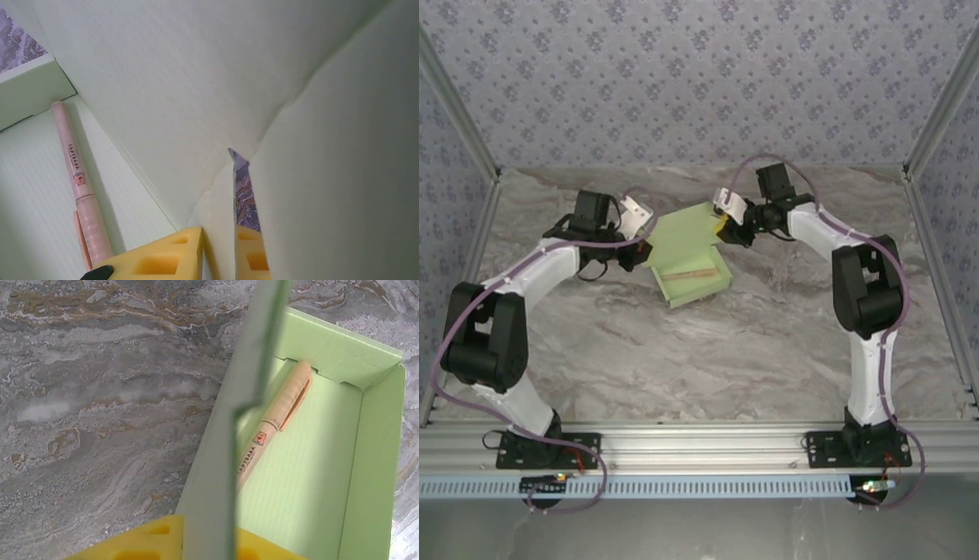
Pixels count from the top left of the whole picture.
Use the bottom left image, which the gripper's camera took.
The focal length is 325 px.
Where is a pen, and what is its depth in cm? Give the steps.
Location: (275, 419)
Endpoints: (261, 419), (281, 430)
Apparent span = √((281 − 261)² + (430 − 419)²) = 23 px
Physical span ≈ 1.5 cm
Depth = focal length × physical span ÷ apparent span = 325 × 1.5 ÷ 23 = 21.2 cm
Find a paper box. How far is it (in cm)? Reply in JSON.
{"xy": [316, 485], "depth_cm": 20.8}
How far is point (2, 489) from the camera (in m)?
0.195
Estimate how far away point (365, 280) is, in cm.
29.0
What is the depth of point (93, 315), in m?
0.242
